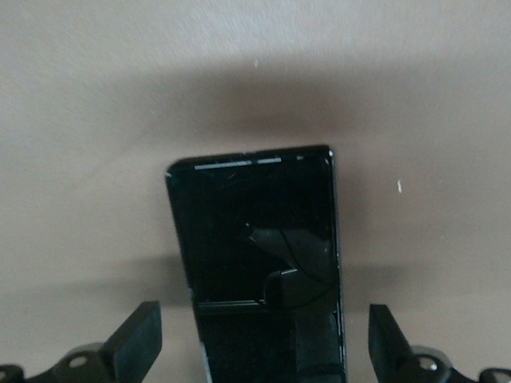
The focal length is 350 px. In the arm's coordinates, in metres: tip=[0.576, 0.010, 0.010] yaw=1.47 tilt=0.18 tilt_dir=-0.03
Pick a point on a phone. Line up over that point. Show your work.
Phone: at (257, 274)
Spot straight below the gripper: (268, 308)
Offset right in the image ≈ -0.005 m
Offset up in the image ≈ 0.019 m
Image right, in the arm's axes = (cos(yaw), sin(yaw)) = (cos(1.47), sin(1.47)) = (0.101, 0.995)
Image up, in the arm's axes = (-sin(yaw), cos(yaw)) = (-0.995, 0.101)
Move = offset right × image right + offset up × image up = -0.005 × (0.101, 0.995) + 0.019 × (-0.995, 0.101) = (-0.019, -0.003) m
Goal = tip + move = (0.576, 0.010) + (-0.019, -0.003) = (0.557, 0.007) m
Distance to move = √((-0.019)² + (-0.003)²) = 0.019 m
Lined up before the move (within 0.02 m)? 0.019 < 0.02, so yes
